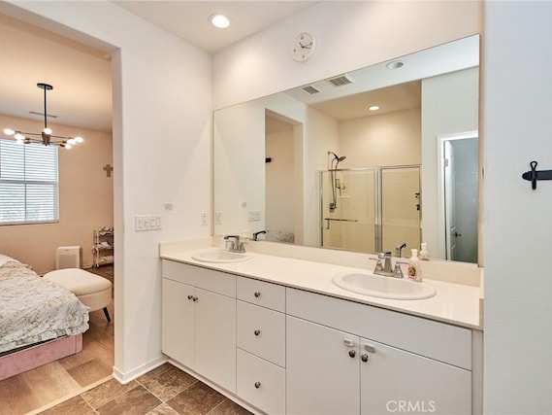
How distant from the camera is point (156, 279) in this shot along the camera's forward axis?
87.1 inches

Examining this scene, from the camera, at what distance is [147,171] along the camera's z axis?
213cm

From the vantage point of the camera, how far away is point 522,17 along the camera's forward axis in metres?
0.89

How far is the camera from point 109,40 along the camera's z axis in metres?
1.90

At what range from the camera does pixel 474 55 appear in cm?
143

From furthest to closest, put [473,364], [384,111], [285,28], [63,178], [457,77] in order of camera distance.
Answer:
[63,178] → [285,28] → [384,111] → [457,77] → [473,364]

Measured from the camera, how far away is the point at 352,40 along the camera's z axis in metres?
1.78

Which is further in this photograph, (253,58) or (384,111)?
(253,58)

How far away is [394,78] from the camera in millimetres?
1690

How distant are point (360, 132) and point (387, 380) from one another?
1.41 meters

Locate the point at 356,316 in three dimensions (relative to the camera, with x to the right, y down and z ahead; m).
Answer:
(0.36, 0.49, 1.25)

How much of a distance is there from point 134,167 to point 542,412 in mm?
2392

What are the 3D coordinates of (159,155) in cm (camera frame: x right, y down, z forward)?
(-91, -40, 220)

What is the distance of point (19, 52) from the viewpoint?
2.56m

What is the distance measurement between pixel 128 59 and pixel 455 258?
8.09 feet

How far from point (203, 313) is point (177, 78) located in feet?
6.10

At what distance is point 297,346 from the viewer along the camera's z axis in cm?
144

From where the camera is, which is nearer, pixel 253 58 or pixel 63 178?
pixel 253 58

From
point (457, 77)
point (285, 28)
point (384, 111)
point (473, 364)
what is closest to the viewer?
point (473, 364)

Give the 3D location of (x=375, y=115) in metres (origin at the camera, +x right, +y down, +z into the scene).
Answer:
(0.64, -0.59, 1.80)

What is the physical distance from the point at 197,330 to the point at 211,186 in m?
1.25

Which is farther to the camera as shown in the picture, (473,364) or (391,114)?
(391,114)

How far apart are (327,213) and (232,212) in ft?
3.11
